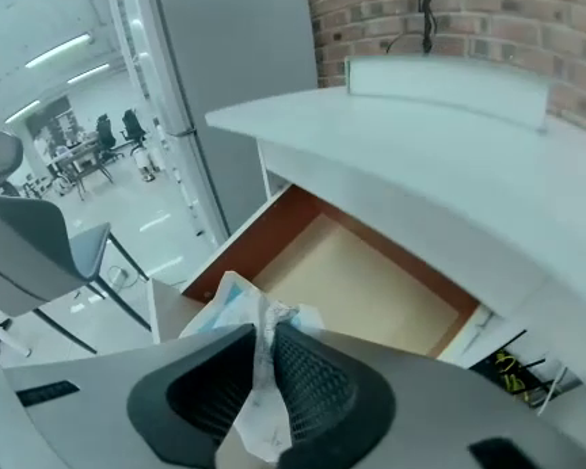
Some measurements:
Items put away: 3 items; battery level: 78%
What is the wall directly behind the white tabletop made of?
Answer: Brick.
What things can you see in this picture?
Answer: There is a gripper holding a crumpled light-coloured item, an open drawer, a white table, a brick wall, some chairs and ceiling lights.
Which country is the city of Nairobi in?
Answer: Nairobi is in Kenya.
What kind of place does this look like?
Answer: It looks like an indoor office or lab space with a shiny, pale floor.
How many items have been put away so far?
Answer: So far, 3 items have been put away.
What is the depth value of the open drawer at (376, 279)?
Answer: 29.9 centimeters.
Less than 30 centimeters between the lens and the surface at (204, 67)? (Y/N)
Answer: N.
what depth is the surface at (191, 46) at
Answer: 36.8 centimeters.
